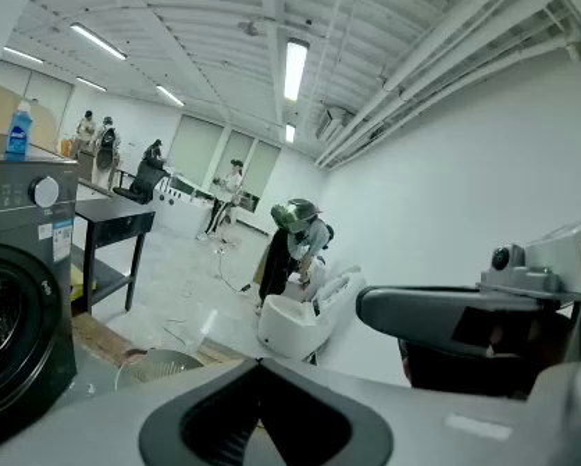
From the lens, pixel column 192, row 227 is about 3.3 metres away.
Of pixel column 266, row 285 and the basket at column 157, row 365, the more remote from the camera is pixel column 266, row 285.
In the real scene, pixel column 238, row 67 and the basket at column 157, row 365 are separated by 3.7 metres, point to point.
Pixel column 238, row 67 appears at a camera distance of 2.7 metres.
Along the camera's viewing axis, pixel column 149, row 253 is 2.2 metres out.
In terms of distance to the camera, between pixel column 428, row 244 and pixel column 241, row 305 the larger belongs to pixel column 241, row 305.
Seen from the camera, pixel column 324, row 280 lies at a depth of 2.4 metres.
